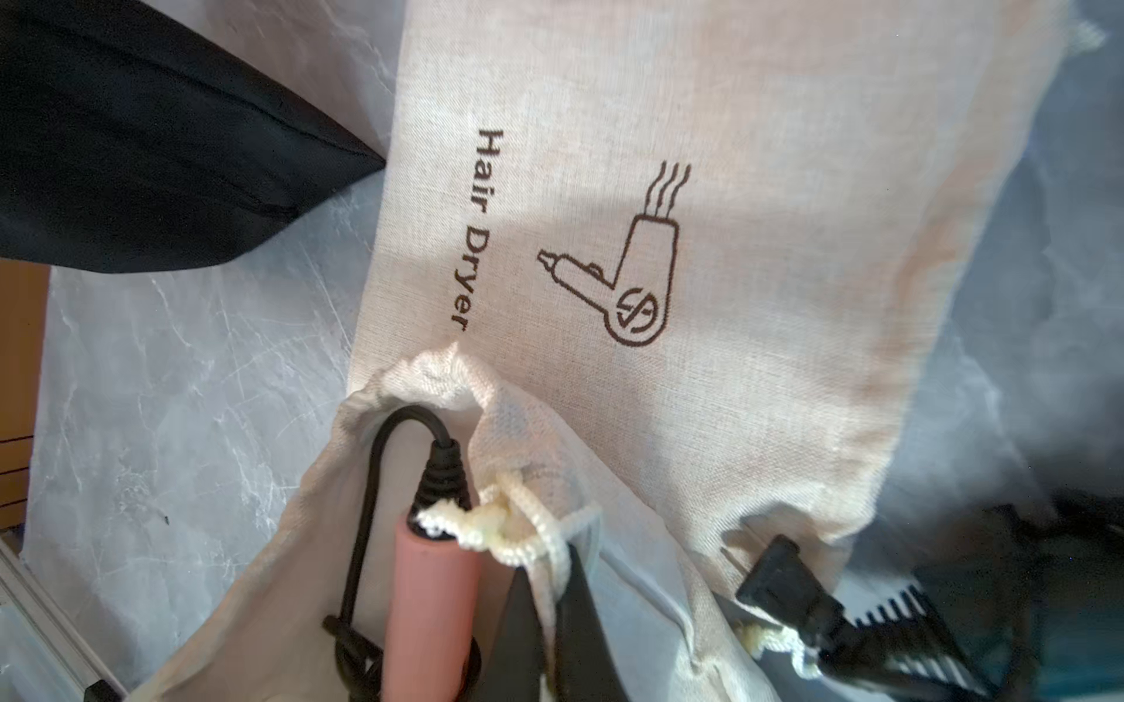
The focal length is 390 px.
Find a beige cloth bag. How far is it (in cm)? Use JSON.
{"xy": [688, 198], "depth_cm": 15.7}
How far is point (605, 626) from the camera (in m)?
0.133
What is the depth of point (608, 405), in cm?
17.3
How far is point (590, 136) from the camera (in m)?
0.168
